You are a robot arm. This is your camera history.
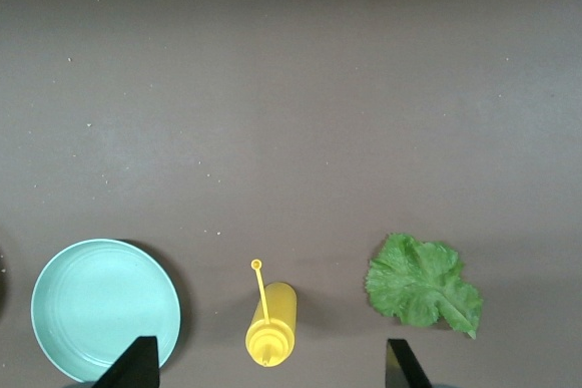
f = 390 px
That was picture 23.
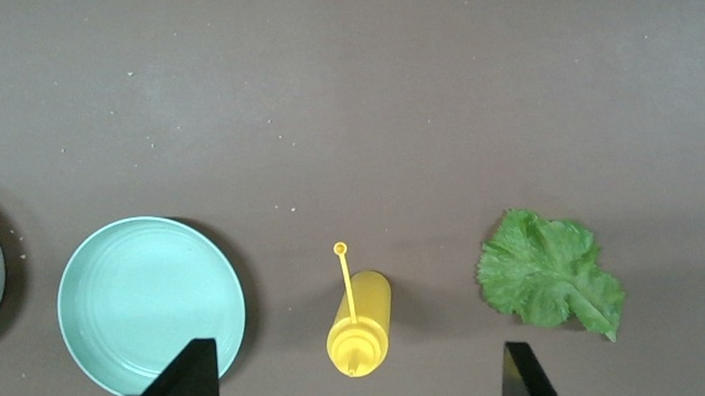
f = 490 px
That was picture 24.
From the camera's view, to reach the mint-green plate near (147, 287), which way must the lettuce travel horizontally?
left
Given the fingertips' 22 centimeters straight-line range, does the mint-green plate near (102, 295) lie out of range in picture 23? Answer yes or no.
Yes.
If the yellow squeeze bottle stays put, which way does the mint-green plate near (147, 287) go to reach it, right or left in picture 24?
right
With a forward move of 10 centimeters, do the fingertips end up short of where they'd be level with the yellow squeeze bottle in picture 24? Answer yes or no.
Yes.
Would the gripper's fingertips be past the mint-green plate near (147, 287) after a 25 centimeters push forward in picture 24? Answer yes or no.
No.
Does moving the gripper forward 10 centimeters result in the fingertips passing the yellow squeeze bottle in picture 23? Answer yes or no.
No.
